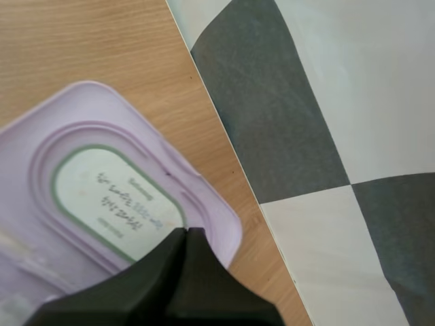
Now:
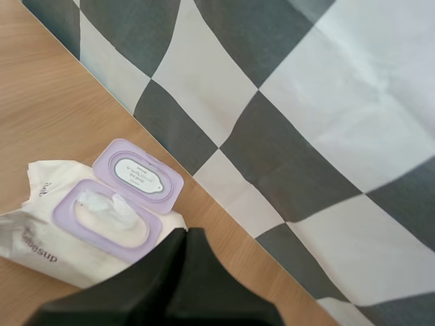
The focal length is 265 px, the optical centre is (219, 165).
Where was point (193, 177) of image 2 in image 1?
[260, 208]
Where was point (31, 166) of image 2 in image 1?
out of view
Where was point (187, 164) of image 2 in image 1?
[257, 180]
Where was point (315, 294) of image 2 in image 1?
out of view
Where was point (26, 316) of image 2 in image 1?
out of view
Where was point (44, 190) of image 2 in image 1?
out of view
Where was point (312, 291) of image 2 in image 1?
out of view
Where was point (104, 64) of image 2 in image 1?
out of view
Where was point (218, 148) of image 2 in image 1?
[351, 185]
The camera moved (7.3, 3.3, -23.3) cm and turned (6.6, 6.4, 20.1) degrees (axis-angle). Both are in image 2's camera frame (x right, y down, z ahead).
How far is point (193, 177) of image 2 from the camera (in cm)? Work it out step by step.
In image 1: (260, 208)
Lens distortion: small
Corrected for the turn = (260, 208) rotated by (-6.6, -6.4, -20.1) degrees = (249, 227)
Parallax in x = 249 - 193 = 56 px
Pixels from centre = 249 - 219 = 30 px
Depth = (focal length * move right - pixels from centre * move ahead) / parallax = (265 * 7.3 - 30 * (-23.3)) / 56 = (1934.5 - (-699)) / 56 = 2633.5 / 56 = 47.0 cm
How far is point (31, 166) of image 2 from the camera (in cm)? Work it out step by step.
In image 1: out of view, so can't triangulate
Depth by eye ≈ 31.9 cm
